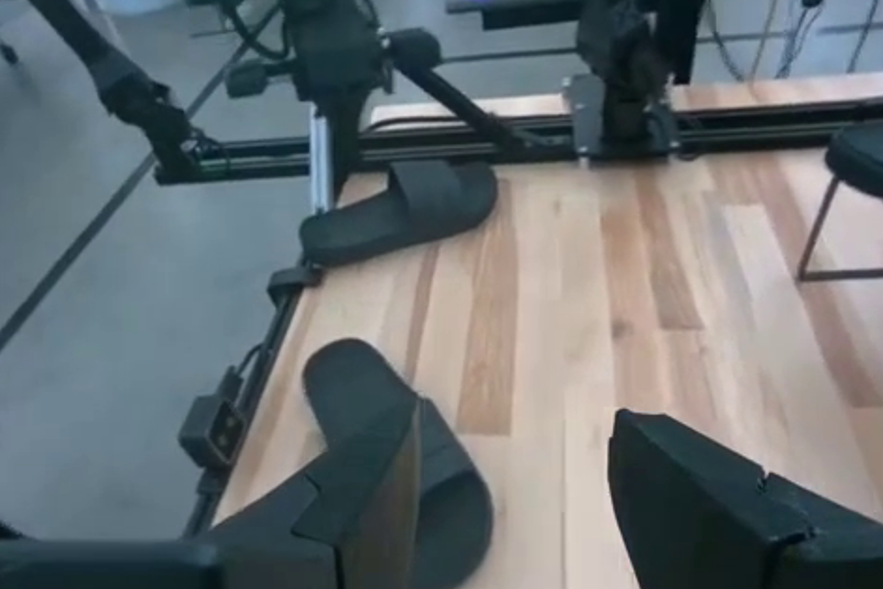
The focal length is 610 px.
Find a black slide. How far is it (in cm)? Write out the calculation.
Position in the image: (435, 203)
Endpoints: (300, 233), (496, 179)
Size in the image = √((496 - 300)² + (233 - 179)²) = 203 px
Real size ≈ 23.4 cm
Distance from the camera = focal length · real size / size in the image = 610 · 23.4 / 203 = 70.3 cm
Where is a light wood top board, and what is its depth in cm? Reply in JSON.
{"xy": [613, 301], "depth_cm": 59.3}
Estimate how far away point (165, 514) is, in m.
1.422
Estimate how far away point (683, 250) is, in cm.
63.0
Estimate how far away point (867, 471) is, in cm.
44.0
